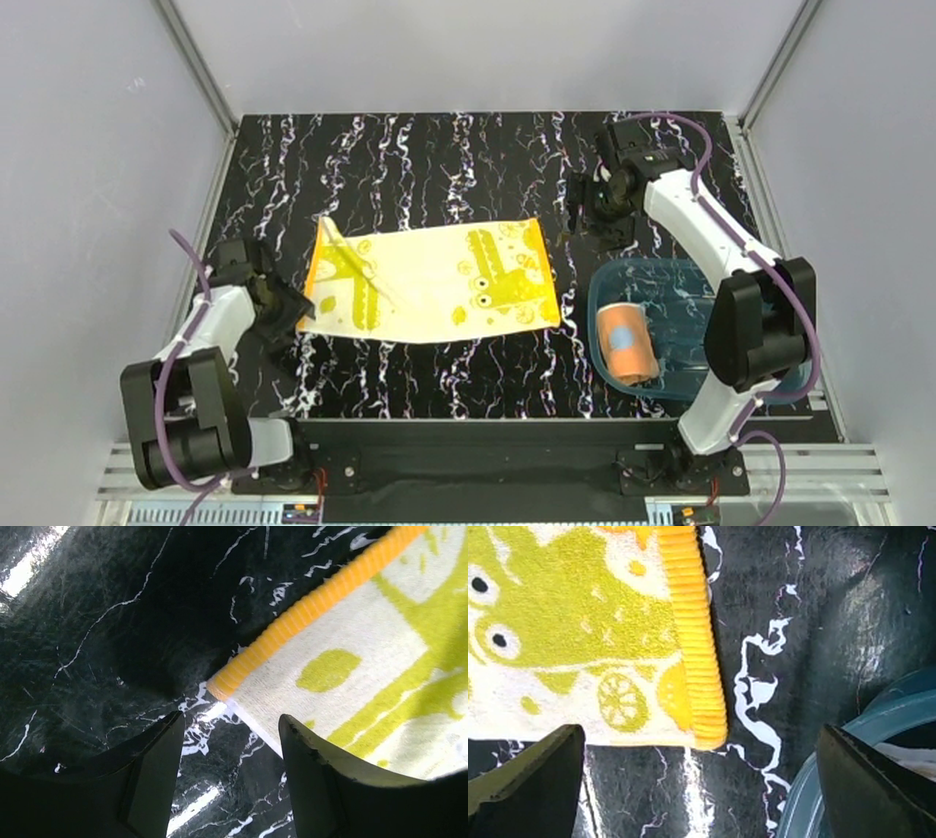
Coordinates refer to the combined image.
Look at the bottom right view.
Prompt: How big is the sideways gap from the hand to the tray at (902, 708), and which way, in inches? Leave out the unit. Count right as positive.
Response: 2.6

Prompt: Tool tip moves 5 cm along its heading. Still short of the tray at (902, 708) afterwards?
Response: no

